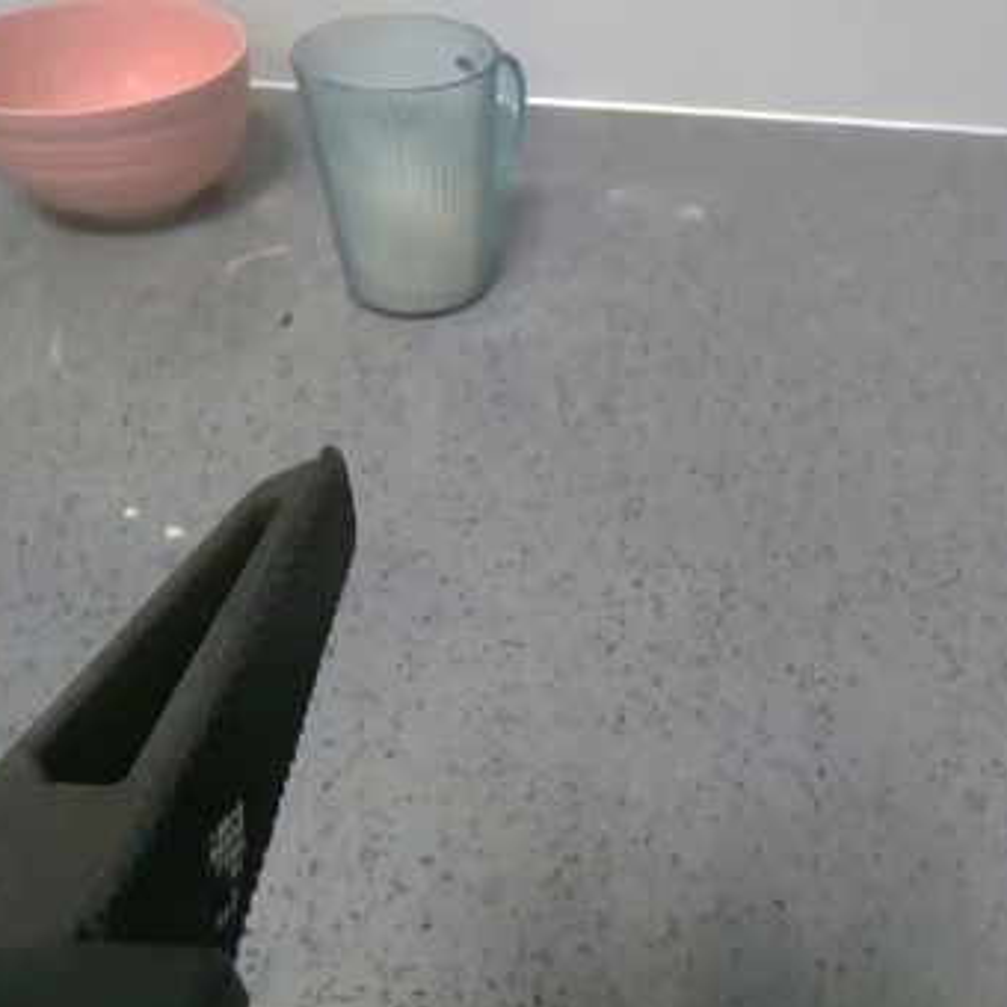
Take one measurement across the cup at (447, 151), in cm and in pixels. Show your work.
Real span ≈ 8.8 cm
Edge pixels: (323, 183), (522, 133)
Span in the image = √((522 − 323)² + (183 − 133)²) = 205 px
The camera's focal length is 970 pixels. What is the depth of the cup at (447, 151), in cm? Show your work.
Distance = focal length × real span / span in the image = 970 × 8.8 / 205 = 41.6 cm
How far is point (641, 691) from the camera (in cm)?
31.4
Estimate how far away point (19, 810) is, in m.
0.07
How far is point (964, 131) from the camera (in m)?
0.63
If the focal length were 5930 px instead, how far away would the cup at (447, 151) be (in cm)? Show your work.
Distance = focal length × real span / span in the image = 5930 × 8.8 / 205 = 254.6 cm
